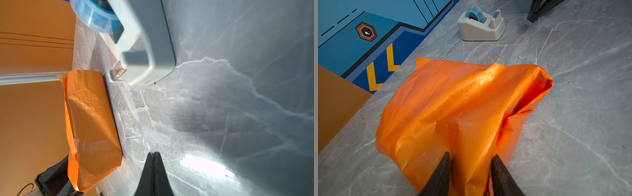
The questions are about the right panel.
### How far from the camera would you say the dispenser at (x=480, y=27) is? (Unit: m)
I'd say 0.267 metres.

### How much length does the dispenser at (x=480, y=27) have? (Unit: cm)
It comes to about 12.0 centimetres.

